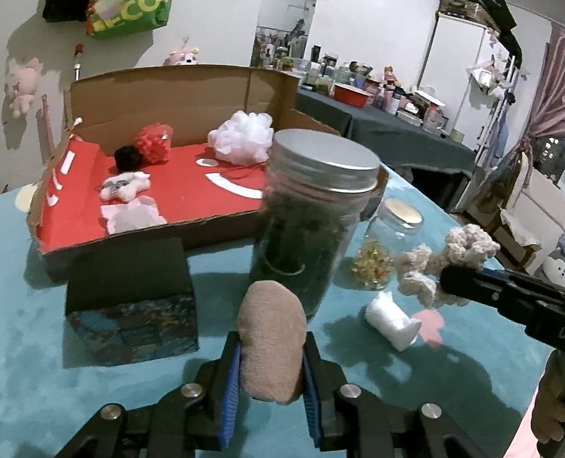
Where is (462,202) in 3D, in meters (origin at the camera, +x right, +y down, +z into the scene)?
(1.733, -0.322, 2.209)

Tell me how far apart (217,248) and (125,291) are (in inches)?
5.16

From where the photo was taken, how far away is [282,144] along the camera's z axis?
0.123 m

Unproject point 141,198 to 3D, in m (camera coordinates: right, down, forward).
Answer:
(-0.143, -0.035, 0.251)

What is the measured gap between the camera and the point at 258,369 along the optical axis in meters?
0.088

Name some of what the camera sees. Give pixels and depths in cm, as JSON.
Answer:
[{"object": "red floor", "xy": [181, 186], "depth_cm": 30.9}, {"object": "pink scrap", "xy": [431, 324], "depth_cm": 21.6}, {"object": "red pouf", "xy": [154, 143], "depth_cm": 32.0}, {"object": "metal lid", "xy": [325, 154], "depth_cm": 12.1}, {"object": "white roll", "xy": [391, 326], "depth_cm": 19.0}, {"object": "black pompom", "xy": [128, 157], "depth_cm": 30.8}]

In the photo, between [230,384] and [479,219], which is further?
[479,219]

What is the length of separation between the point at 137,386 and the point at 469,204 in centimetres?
295.1

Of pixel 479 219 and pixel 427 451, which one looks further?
pixel 479 219

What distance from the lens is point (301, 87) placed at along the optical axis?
1.196 m

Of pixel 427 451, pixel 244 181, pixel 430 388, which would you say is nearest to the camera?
pixel 427 451

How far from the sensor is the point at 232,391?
7.6 cm

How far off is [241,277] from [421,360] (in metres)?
0.166

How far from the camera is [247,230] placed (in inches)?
9.61

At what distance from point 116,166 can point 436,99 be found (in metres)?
2.044

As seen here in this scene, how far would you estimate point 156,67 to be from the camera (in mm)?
316

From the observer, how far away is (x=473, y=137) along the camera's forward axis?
159.2 cm

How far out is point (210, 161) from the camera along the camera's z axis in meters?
0.384
